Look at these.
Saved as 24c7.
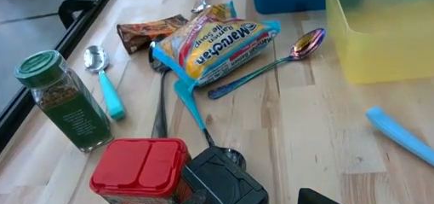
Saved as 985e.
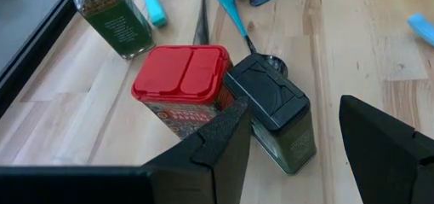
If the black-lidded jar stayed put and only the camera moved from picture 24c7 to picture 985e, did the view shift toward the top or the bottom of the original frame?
the bottom
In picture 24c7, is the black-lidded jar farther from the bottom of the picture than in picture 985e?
no
